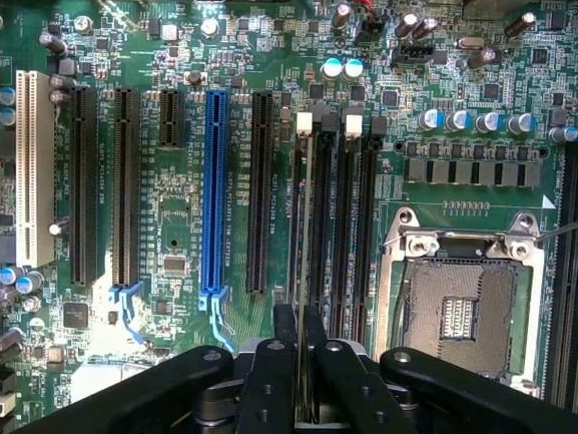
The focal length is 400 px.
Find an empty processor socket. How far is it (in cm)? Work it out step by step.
Location: (462, 309)
Opposite edges: (404, 311), (510, 319)
Apparent span = √((510 − 404)² + (319 − 311)²) = 106 px
True span ≈ 5.0 cm
Distance from the camera = focal length × true span ÷ apparent span = 400 × 5.0 ÷ 106 = 18.9 cm
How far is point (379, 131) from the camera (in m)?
0.160
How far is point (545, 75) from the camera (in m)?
0.176
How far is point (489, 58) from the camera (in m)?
0.165
